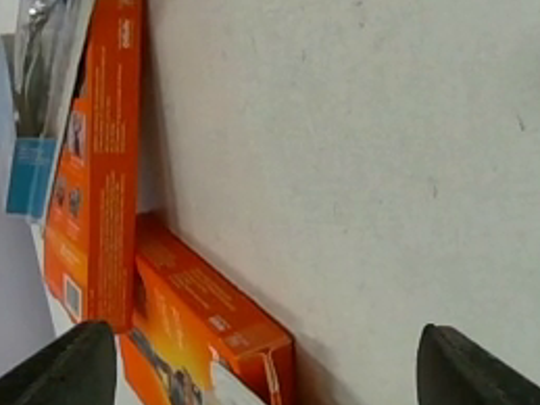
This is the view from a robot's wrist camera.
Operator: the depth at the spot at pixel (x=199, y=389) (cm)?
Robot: Estimated at 36.2 cm.
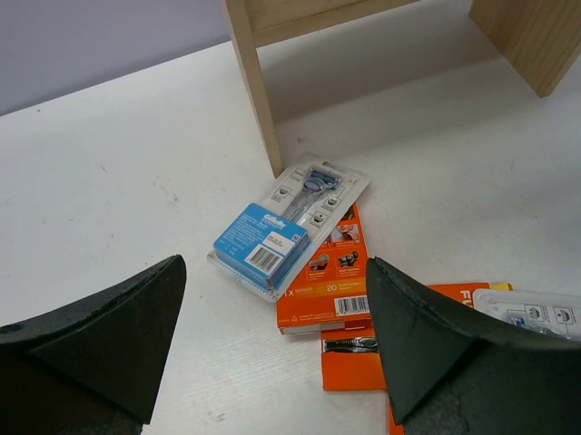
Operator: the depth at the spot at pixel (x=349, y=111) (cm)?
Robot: Estimated at 51.7 cm.
